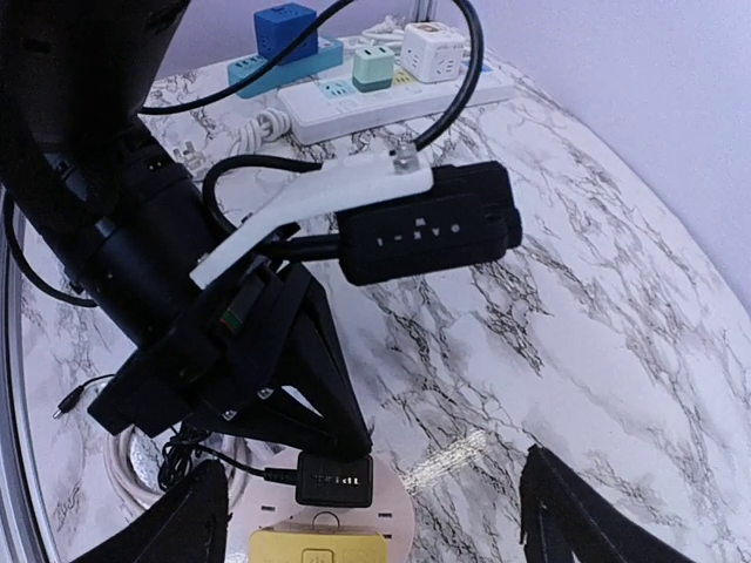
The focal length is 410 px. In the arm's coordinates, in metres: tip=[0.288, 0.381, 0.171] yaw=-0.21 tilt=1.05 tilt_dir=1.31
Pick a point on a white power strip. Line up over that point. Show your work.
White power strip: pixel (326, 108)
Going straight down, the gripper lands at: (353, 499)
Offset right in the picture ≈ -0.028 m
Offset up in the picture ≈ 0.358 m
Picture right, in the arm's axes = (cos(yaw), sin(yaw)) = (cos(-0.21), sin(-0.21)) = (0.978, -0.208)
Picture up, in the arm's axes = (-sin(yaw), cos(yaw)) = (0.208, 0.978)
Move = offset right * picture right + offset up * picture up = -0.028 * (0.978, -0.208) + 0.358 * (0.208, 0.978) = (0.047, 0.356) m
Target = tip + move = (0.288, 0.381) + (0.047, 0.356) = (0.335, 0.737) m
Distance to move = sqrt(0.047^2 + 0.356^2) = 0.359 m
Lined up before the move (within 0.02 m)? 0.359 >= 0.02, so no
